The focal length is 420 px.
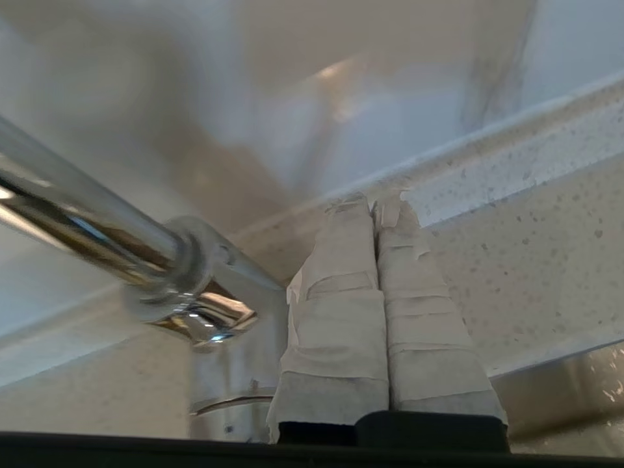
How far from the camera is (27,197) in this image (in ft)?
0.360

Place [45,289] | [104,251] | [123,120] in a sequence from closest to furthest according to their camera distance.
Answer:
[104,251] < [123,120] < [45,289]

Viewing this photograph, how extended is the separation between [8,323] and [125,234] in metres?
0.215

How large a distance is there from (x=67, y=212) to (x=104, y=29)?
0.073m

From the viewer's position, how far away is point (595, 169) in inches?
8.09

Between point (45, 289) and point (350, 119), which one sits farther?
point (45, 289)

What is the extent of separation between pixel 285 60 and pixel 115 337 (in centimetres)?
22.4

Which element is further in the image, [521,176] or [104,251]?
[521,176]

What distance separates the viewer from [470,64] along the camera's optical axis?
0.565 ft

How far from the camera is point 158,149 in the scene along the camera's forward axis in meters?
0.191

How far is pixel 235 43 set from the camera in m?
0.158

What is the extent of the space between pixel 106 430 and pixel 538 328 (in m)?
0.264

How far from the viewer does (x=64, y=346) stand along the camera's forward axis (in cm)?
29.3

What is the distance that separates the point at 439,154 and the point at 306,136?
0.067m

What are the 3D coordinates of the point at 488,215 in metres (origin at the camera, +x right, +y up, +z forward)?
(0.094, 0.010, 0.220)

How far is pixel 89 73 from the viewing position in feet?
0.529

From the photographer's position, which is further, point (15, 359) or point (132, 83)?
point (15, 359)

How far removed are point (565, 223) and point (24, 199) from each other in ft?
0.722

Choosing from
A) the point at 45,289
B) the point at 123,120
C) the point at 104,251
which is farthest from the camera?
the point at 45,289

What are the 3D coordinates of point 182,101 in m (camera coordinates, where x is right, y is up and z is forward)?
(-0.053, 0.054, 0.174)

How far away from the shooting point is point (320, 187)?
21.7 centimetres

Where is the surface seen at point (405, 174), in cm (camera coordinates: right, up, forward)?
(4.8, 3.0, 21.2)

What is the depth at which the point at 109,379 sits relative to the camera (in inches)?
11.21
